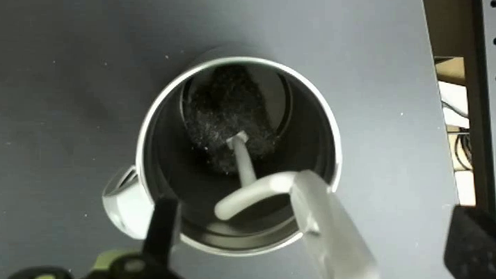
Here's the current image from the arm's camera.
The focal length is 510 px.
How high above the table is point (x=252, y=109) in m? Its height is 0.05 m.
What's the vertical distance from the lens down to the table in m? It's 0.43 m up.
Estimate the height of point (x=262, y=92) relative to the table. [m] It's 0.05 m up.
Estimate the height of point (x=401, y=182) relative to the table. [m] It's 0.00 m up.
